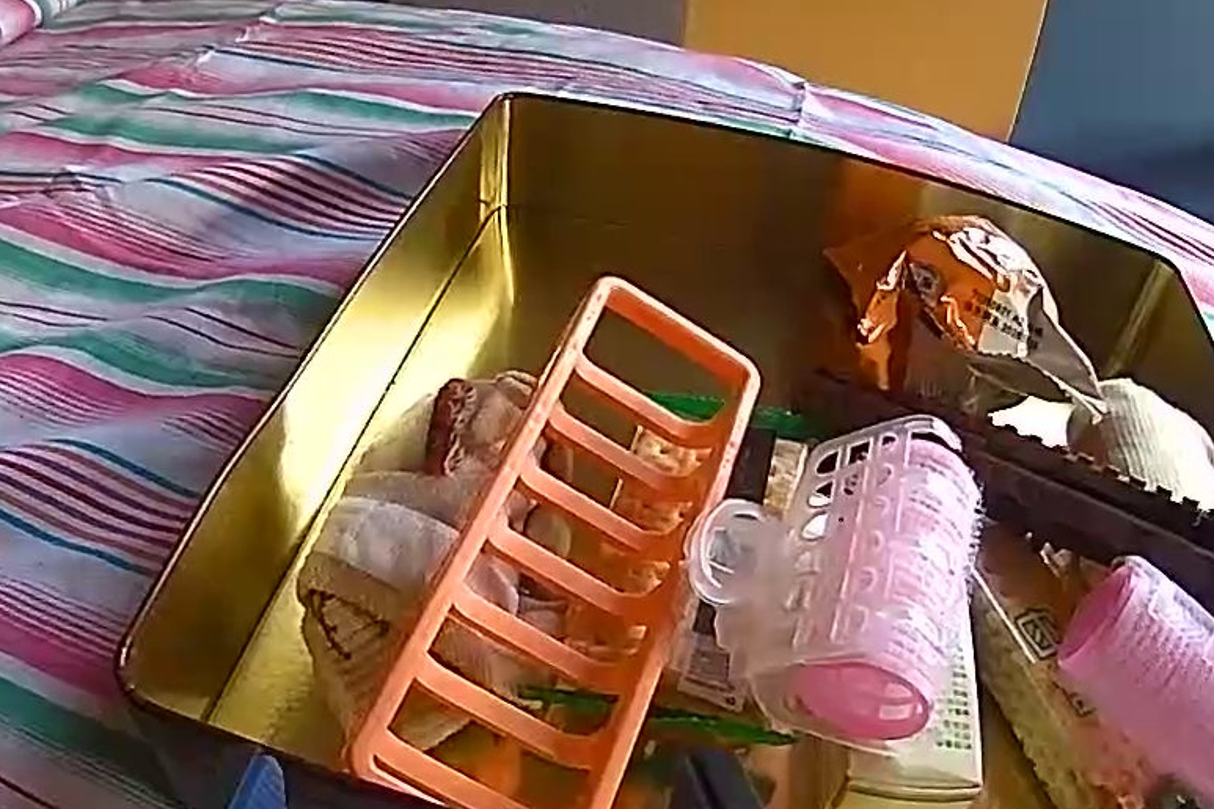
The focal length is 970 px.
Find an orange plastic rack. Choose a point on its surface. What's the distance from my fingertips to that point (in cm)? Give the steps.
Where the fingertips would meet: pixel (474, 761), depth ≈ 13.1 cm
Orange plastic rack: pixel (624, 586), depth ≈ 21.6 cm
Forward = object depth - fingertip depth = 21.6 - 13.1 = 8.5 cm
Right of the fingertips ≈ 3.4 cm
Down from the fingertips ≈ -1.8 cm
Straight-line distance = √(forward² + right² + down²) = √(8.5² + 3.4² + (-1.8)²) = 9.3 cm
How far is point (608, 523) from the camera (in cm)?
21.0
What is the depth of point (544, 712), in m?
0.200
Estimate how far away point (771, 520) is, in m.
0.194
